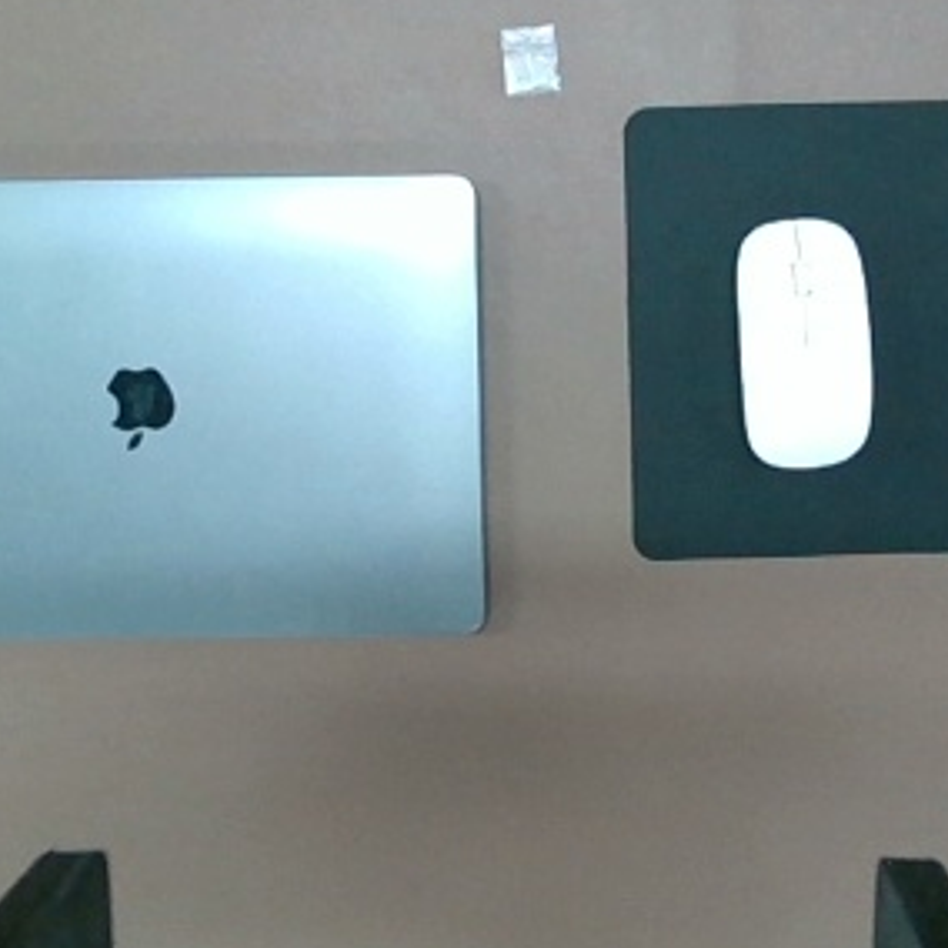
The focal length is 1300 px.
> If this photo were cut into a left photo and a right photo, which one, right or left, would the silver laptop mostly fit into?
left
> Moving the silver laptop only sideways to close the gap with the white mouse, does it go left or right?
right
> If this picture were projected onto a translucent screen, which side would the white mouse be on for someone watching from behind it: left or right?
left
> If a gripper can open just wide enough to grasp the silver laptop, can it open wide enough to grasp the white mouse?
yes
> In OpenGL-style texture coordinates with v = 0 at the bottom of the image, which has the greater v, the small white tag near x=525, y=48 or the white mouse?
the small white tag
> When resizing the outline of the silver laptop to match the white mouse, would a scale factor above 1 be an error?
yes
